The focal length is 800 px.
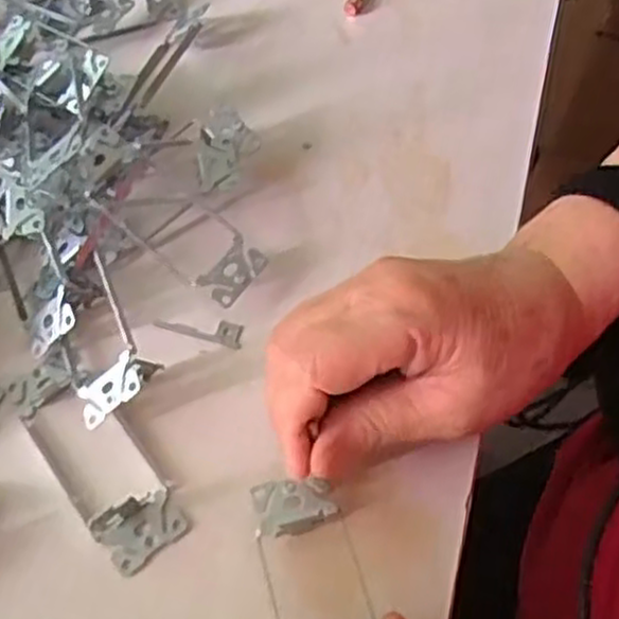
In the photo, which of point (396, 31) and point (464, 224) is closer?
point (464, 224)

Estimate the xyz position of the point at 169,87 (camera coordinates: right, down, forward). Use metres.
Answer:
(-0.082, -0.129, 0.454)

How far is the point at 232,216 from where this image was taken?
41.0cm

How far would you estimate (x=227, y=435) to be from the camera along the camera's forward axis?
0.362 m

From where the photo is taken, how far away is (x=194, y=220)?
403mm

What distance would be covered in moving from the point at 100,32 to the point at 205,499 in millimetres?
283

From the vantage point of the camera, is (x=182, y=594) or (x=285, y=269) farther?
(x=285, y=269)

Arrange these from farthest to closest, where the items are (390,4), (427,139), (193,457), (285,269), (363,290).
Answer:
(390,4) > (427,139) > (285,269) > (193,457) > (363,290)

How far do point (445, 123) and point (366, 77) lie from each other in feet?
0.179

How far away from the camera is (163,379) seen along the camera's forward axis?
1.229ft

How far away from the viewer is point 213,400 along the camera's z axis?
0.371m

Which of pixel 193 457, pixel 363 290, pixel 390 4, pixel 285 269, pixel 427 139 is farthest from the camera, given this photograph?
pixel 390 4

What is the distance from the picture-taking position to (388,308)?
12.01 inches

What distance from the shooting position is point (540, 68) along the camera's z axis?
1.513ft

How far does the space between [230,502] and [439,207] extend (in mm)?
186

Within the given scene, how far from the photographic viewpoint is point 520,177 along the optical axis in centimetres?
43.0

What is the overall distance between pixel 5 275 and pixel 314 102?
0.635 feet

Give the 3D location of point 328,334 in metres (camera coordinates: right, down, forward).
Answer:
(0.007, 0.009, 0.307)

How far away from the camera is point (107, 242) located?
39.9 cm

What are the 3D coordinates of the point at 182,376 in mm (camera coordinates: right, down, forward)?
(-59, 31, 376)

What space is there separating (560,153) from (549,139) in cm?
2.6

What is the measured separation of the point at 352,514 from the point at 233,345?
0.096 m
